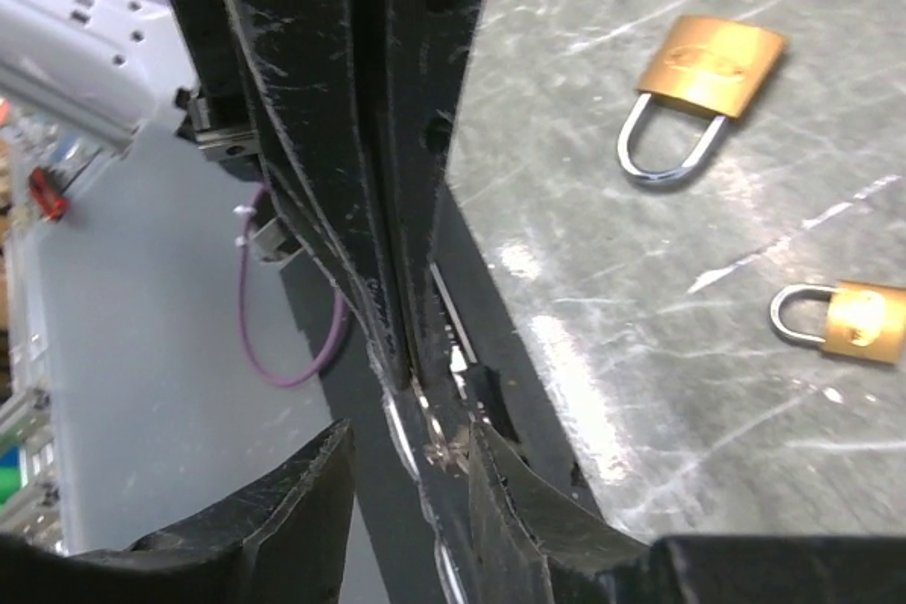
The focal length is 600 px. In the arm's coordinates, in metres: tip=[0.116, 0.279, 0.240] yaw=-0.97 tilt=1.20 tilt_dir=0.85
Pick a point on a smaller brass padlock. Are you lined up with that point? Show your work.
Smaller brass padlock: pixel (862, 322)
Where the gripper would land if lowered straight down: (645, 478)
Gap right in the picture ≈ 0.112 m
Gap up in the picture ≈ 0.069 m
Picture right, in the arm's axes = (cos(yaw), sin(yaw)) = (cos(-0.97), sin(-0.97)) = (0.565, -0.825)
Picture up, in the arm's axes = (-sin(yaw), cos(yaw)) = (0.825, 0.565)
Move = gap right × picture right + gap up × picture up = 0.112 × (0.565, -0.825) + 0.069 × (0.825, 0.565) = (0.120, -0.053) m
Target = tip + move = (0.116, 0.279) + (0.120, -0.053) = (0.236, 0.226) m
Distance to move = √(0.120² + (-0.053)²) = 0.131 m
Lined up (within 0.02 m)? 0.131 ≥ 0.02, so no
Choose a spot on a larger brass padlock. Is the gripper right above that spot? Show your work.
Larger brass padlock: pixel (706, 70)
Where the gripper would land if lowered straight down: (645, 478)
Gap right in the picture ≈ 0.060 m
Gap up in the picture ≈ 0.231 m
Picture right, in the arm's axes = (cos(yaw), sin(yaw)) = (cos(-0.97), sin(-0.97)) = (0.565, -0.825)
Picture up, in the arm's axes = (-sin(yaw), cos(yaw)) = (0.825, 0.565)
Move = gap right × picture right + gap up × picture up = 0.060 × (0.565, -0.825) + 0.231 × (0.825, 0.565) = (0.224, 0.081) m
Target = tip + move = (0.116, 0.279) + (0.224, 0.081) = (0.340, 0.360) m
Distance to move = √(0.224² + 0.081²) = 0.238 m
Lined up (within 0.02 m)? 0.238 ≥ 0.02, so no
